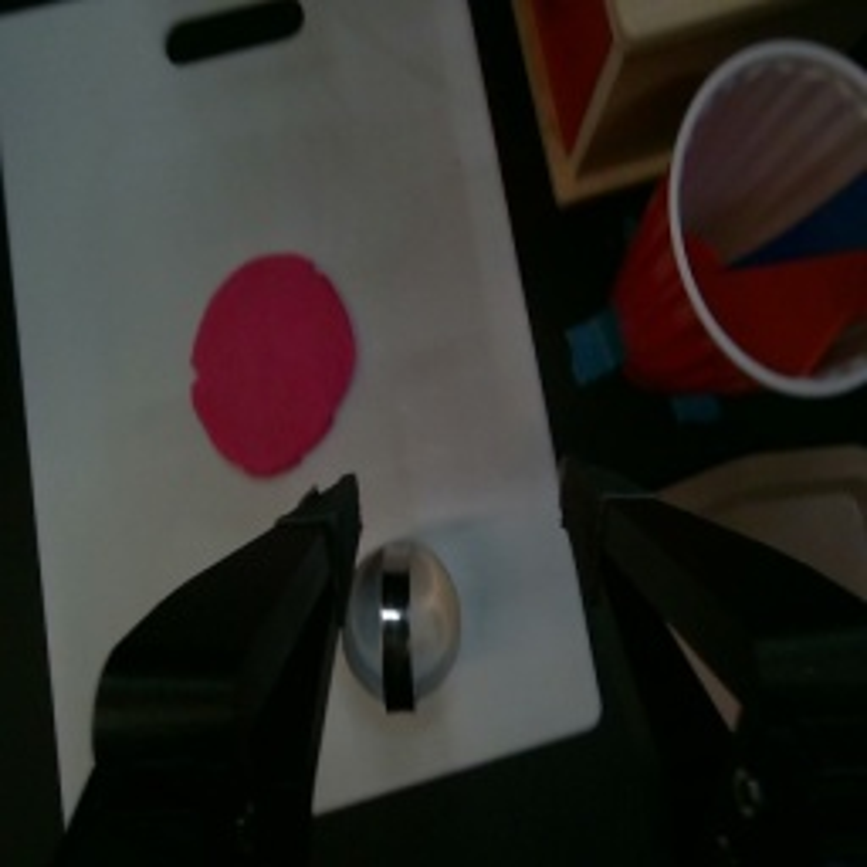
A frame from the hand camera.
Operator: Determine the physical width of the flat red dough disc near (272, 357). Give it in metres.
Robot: 0.081 metres
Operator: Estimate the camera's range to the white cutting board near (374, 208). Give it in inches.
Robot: 10.9 inches
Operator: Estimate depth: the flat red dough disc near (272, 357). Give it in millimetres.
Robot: 269 millimetres
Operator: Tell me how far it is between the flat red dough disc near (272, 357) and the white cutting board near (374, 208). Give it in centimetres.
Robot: 7.8 centimetres
